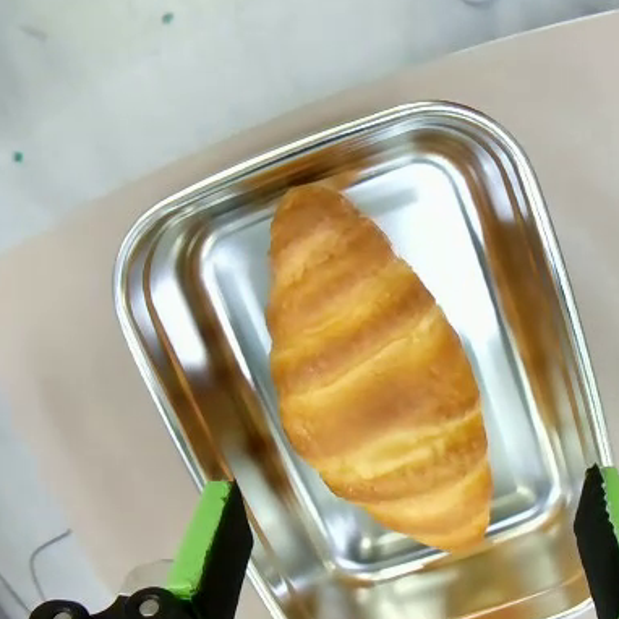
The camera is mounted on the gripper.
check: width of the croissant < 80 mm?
yes
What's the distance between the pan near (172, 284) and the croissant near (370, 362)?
73 mm
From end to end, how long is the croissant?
130 mm
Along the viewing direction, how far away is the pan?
192 mm
